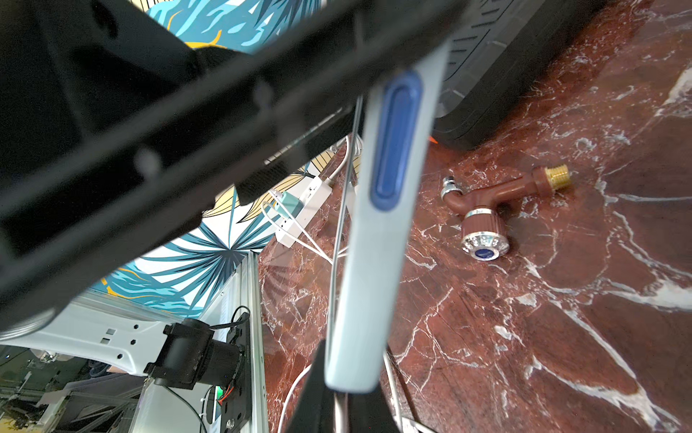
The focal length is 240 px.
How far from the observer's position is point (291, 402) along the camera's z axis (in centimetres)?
32.9

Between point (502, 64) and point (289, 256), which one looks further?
point (289, 256)

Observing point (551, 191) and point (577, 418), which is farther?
point (551, 191)

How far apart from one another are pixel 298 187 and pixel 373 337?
640 mm

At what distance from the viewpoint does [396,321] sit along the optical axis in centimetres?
27.5

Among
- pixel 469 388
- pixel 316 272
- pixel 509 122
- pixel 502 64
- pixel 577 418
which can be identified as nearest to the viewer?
pixel 577 418

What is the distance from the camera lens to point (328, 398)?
6.6 cm

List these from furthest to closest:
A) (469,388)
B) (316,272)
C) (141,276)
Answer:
(141,276) → (316,272) → (469,388)

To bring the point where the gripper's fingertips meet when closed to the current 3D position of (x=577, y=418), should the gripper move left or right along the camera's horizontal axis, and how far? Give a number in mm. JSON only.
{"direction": "right", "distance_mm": 150}

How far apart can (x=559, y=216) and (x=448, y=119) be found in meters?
0.138

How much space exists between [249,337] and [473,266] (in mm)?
413

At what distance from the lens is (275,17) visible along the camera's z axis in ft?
1.681

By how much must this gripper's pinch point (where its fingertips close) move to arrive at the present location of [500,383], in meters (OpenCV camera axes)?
(0.124, 0.072, 0.092)

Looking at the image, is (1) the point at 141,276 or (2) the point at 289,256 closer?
(2) the point at 289,256

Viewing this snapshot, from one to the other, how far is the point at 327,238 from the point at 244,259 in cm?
37.2

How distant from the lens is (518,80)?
272mm

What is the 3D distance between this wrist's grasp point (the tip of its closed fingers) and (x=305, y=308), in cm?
33.0

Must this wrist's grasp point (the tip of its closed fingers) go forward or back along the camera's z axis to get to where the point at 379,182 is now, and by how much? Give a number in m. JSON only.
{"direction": "back", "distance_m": 0.054}

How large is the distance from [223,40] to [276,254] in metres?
0.440

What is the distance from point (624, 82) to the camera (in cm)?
22.3

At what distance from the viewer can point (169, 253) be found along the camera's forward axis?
2.110 ft

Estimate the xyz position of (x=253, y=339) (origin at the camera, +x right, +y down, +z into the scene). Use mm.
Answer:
(-162, 220, 456)

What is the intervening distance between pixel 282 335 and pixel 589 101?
485mm

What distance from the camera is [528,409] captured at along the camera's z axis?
17.1 cm

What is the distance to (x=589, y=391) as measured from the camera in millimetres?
155

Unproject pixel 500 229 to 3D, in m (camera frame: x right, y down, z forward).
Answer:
(0.140, 0.013, 0.213)

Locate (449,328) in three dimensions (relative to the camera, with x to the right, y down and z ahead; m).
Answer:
(0.105, 0.103, 0.231)
